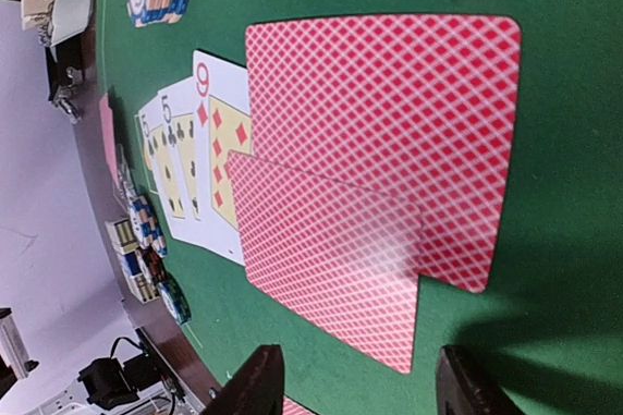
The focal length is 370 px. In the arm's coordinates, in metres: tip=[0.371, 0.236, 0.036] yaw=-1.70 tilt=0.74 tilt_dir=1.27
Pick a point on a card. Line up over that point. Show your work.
Card: at (221, 106)
Where the gripper would land: (400, 332)
Gap right in the picture ≈ -0.083 m
Gap up in the picture ≈ 0.064 m
Picture right, in the arm's axes = (cos(yaw), sin(yaw)) = (cos(-1.70), sin(-1.70)) = (-0.129, -0.992)
Picture up, in the arm's axes = (-sin(yaw), cos(yaw)) = (0.992, -0.129)
Move = gap right * picture right + gap up * picture up = -0.083 * (-0.129, -0.992) + 0.064 * (0.992, -0.129) = (0.074, 0.074) m
Goal = tip + move = (0.371, 0.236) + (0.074, 0.074) = (0.445, 0.310) m
Length of the move = sqrt(0.074^2 + 0.074^2) = 0.105 m
Lined up before moving (within 0.02 m)? 0.105 >= 0.02, so no
